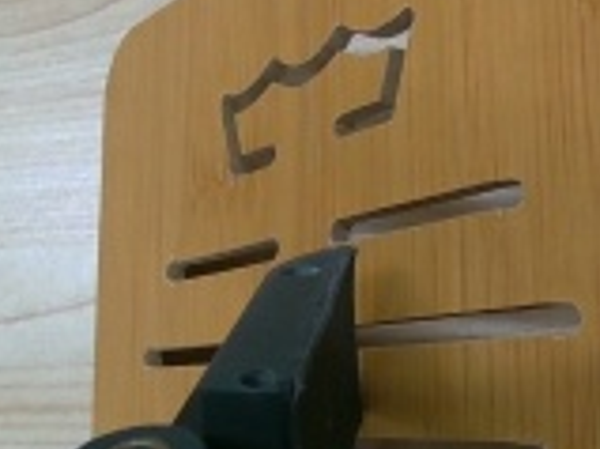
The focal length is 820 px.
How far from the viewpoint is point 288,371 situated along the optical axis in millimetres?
75

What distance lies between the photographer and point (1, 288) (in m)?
0.191

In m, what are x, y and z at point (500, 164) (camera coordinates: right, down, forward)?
(0.021, -0.007, 0.086)

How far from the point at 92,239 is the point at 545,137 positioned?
12.4 cm

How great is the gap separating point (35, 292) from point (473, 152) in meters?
0.125

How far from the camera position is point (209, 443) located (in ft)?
0.243

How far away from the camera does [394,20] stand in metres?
0.102

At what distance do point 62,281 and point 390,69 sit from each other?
10.8 cm

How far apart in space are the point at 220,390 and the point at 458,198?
34 millimetres

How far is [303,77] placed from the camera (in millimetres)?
121

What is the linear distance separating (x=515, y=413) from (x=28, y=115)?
147mm

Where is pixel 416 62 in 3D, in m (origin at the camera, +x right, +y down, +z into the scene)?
(0.014, -0.019, 0.097)

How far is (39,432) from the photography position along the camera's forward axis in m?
0.181

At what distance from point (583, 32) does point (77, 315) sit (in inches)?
5.19

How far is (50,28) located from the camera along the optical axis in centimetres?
19.9

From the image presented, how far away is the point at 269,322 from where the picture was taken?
0.277ft

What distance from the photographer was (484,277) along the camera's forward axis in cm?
8.6

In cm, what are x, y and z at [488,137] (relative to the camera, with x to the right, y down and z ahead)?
(2.1, -0.9, 8.8)
